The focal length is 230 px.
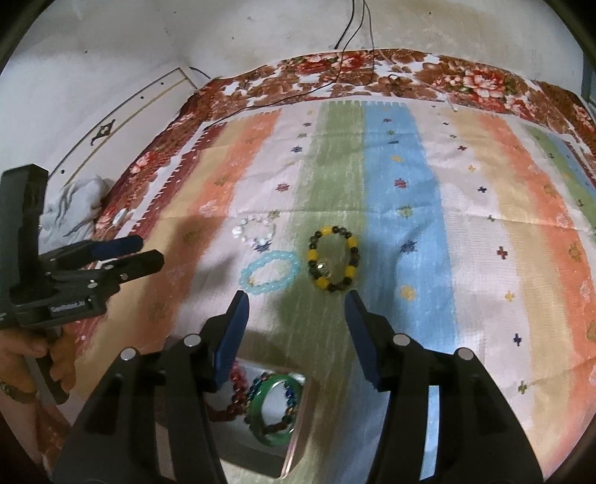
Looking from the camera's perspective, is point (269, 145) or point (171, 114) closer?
point (269, 145)

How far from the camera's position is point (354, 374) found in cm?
18.8

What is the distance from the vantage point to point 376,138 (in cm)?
40.4

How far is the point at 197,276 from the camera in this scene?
30.2 centimetres

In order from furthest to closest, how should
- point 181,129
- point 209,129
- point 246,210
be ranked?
point 181,129 → point 209,129 → point 246,210

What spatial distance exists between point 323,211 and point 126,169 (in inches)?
31.60

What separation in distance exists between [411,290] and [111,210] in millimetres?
745

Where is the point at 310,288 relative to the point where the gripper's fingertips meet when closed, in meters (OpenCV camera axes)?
(0.012, 0.019, 0.130)

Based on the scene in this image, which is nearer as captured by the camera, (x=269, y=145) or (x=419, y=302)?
(x=419, y=302)

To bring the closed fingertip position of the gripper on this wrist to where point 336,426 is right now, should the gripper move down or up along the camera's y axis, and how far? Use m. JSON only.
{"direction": "down", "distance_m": 0.136}

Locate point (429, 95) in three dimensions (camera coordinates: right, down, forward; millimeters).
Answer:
(393, -437, 500)

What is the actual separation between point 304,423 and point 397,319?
0.461ft

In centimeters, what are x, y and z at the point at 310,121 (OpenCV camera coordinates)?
(2.9, -28.9, 50.1)

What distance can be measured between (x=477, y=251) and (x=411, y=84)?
2.073 feet

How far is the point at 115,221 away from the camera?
0.450m

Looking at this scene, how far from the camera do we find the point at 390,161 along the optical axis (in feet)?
1.162

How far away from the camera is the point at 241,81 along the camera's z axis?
80.4 cm

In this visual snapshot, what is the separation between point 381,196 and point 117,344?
473 millimetres

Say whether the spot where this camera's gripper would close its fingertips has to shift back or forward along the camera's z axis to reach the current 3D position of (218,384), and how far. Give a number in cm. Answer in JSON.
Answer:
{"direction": "back", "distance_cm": 6.6}

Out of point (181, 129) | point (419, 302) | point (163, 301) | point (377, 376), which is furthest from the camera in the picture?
point (181, 129)

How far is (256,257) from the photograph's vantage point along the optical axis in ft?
0.990

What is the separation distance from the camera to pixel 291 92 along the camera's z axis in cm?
65.1

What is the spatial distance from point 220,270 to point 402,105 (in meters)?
0.575

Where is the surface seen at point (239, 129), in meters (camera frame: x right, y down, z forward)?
(-0.166, -0.313, 0.574)

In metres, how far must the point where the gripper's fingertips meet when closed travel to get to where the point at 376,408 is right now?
0.140

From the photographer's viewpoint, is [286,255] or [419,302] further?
[286,255]

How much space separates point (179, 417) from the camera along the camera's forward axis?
0.040m
